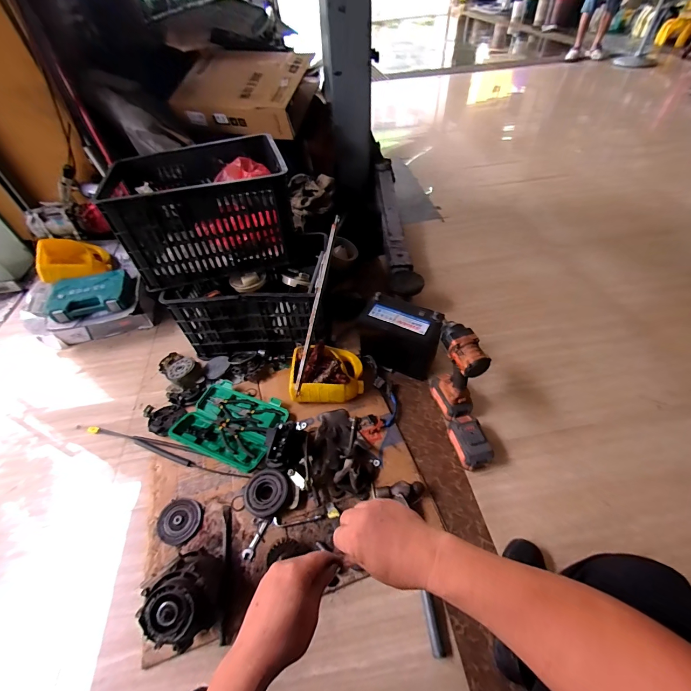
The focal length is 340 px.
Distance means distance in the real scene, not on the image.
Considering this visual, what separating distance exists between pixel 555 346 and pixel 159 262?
1.342 metres

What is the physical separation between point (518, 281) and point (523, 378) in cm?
50.2

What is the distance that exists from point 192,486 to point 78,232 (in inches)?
49.51

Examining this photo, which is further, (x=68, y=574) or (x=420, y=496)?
(x=68, y=574)

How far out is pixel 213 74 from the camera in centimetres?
167.5

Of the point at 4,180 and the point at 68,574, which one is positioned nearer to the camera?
the point at 68,574

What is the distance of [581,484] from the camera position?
2.875 feet

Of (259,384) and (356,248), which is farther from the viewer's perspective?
(356,248)

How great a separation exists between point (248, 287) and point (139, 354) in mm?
566

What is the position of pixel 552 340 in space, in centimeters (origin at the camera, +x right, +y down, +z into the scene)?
(74.2, -1.8, 119.9)

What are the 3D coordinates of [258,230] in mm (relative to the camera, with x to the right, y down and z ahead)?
(-260, -344, 1006)

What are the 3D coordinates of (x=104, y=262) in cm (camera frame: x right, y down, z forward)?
(-101.5, -34.9, 141.4)

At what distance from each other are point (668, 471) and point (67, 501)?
1.638 metres

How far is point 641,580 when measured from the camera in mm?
356

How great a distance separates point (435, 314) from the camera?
99.4cm

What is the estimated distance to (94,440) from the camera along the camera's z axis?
105.0 cm

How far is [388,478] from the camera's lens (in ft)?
2.968

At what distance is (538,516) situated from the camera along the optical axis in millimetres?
849

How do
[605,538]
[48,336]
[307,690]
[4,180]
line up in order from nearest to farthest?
[307,690], [605,538], [48,336], [4,180]

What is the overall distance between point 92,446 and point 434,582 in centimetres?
113.4

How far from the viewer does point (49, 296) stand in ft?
4.142

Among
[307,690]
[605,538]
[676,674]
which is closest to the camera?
[676,674]

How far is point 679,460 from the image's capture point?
88.8 centimetres
